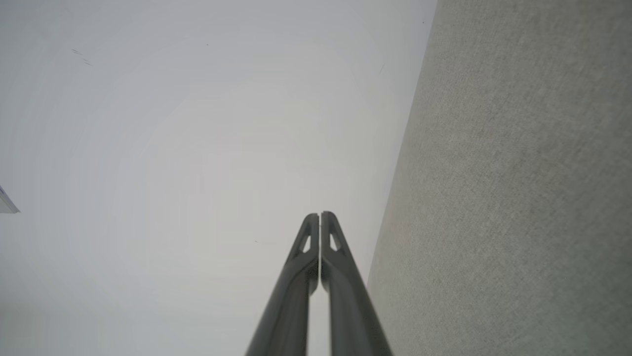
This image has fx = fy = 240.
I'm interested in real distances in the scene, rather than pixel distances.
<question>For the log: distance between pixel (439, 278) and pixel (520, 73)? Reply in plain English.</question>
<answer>About 7.5 in, straight-line.</answer>
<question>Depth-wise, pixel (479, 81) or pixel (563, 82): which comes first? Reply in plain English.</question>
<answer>Closer: pixel (563, 82)</answer>
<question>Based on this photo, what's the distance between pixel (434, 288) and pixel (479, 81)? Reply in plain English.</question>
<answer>It comes to 8.0 in.</answer>
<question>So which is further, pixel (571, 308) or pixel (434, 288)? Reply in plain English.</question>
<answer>Pixel (434, 288) is further.</answer>
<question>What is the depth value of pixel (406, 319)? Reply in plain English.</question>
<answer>Around 12.6 in.</answer>
